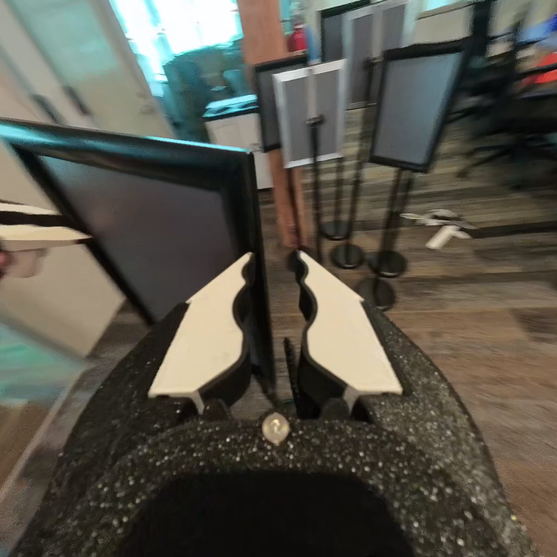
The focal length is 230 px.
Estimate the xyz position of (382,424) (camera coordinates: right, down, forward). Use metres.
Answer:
(0.025, 0.035, 0.056)

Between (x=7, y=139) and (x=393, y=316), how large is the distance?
4.846 feet

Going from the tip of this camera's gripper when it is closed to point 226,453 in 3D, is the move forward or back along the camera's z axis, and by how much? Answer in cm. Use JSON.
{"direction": "back", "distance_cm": 10.5}

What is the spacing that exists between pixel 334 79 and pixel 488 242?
58.59 inches

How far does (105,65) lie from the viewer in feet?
5.837

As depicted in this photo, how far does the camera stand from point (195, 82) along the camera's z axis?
359.1 centimetres

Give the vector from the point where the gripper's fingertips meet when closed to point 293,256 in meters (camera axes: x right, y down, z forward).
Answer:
(0.112, -0.150, 1.615)

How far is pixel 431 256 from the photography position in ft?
5.144

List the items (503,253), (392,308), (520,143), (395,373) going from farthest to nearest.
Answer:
1. (520,143)
2. (503,253)
3. (392,308)
4. (395,373)

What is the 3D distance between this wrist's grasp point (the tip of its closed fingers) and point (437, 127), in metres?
0.825

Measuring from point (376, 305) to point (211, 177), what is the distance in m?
1.386

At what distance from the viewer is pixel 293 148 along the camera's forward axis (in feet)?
3.076

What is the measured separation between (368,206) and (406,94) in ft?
4.649

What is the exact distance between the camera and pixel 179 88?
3687mm

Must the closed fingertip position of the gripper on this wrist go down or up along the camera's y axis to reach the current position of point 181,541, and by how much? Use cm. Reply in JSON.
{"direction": "down", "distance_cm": 5.7}

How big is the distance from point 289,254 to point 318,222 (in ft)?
2.215

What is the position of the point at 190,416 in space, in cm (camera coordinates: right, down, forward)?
(-2.3, 3.6, 6.2)

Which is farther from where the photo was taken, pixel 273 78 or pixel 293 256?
pixel 293 256

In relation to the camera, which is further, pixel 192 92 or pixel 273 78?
pixel 192 92

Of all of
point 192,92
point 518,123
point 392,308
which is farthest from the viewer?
point 192,92

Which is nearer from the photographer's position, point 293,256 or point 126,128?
point 293,256

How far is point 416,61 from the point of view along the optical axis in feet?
2.138

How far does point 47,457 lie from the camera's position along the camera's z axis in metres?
1.167

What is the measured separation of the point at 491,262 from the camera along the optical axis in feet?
4.763

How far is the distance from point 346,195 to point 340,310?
2.388 m

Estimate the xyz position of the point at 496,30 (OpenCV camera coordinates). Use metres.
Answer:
(3.418, -3.887, 3.664)

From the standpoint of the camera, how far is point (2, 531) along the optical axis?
100.5 cm
